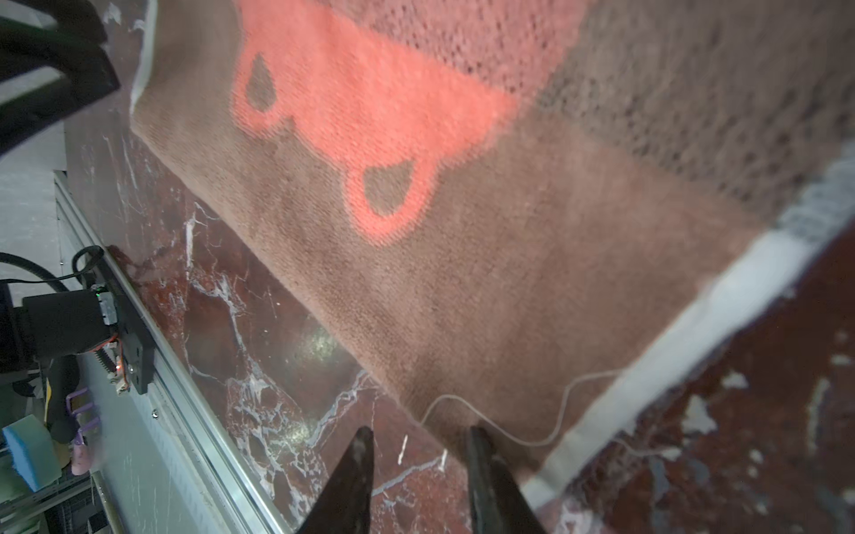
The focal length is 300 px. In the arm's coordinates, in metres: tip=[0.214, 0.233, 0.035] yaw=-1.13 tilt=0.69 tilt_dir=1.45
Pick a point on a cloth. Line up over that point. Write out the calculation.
Cloth: at (497, 176)
Spot straight below the gripper: (437, 416)
Gap right in the image: about 0.021 m
Gap up in the image: about 0.074 m
Image right, in the arm's axes = (cos(yaw), sin(yaw)) = (cos(-1.13), sin(-1.13)) = (0.427, -0.904)
Image up, in the arm's axes = (-sin(yaw), cos(yaw)) = (0.904, 0.427)
Move = gap right * image right + gap up * image up = 0.021 * (0.427, -0.904) + 0.074 * (0.904, 0.427) = (0.076, 0.013) m
Goal = tip + move = (0.214, 0.233) + (0.076, 0.013) = (0.290, 0.246) m
Length of the move = sqrt(0.076^2 + 0.013^2) = 0.077 m
Lined up before the move (within 0.02 m)? 0.077 >= 0.02, so no
